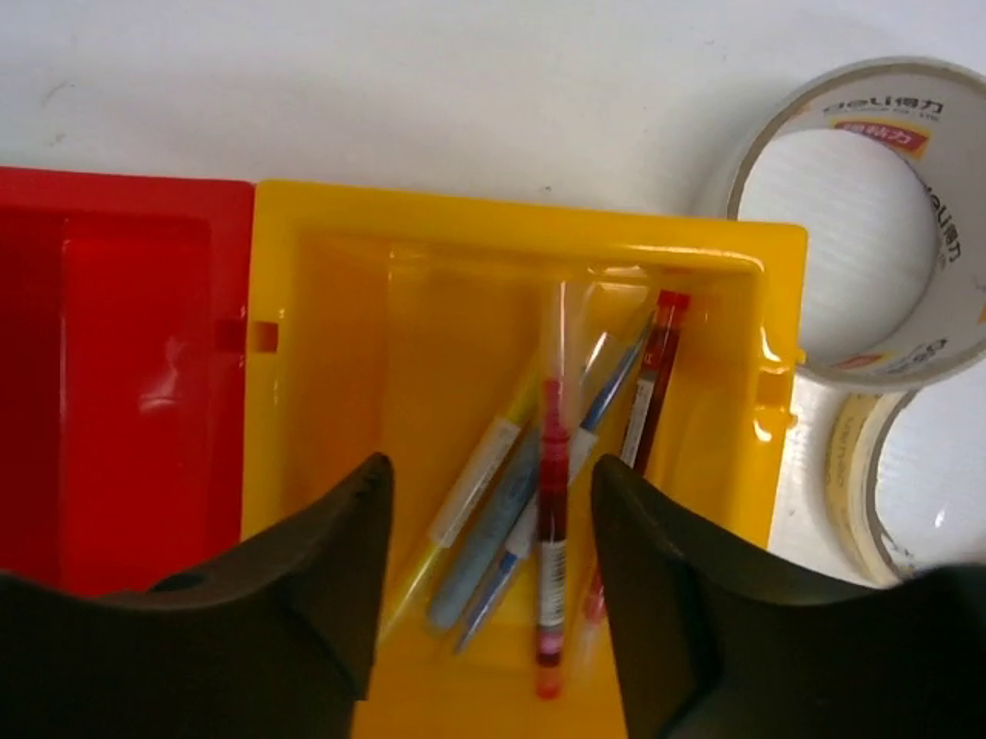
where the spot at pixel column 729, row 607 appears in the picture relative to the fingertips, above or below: below
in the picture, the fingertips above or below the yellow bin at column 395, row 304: below
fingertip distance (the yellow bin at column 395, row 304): 81 millimeters
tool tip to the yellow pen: 55 millimeters
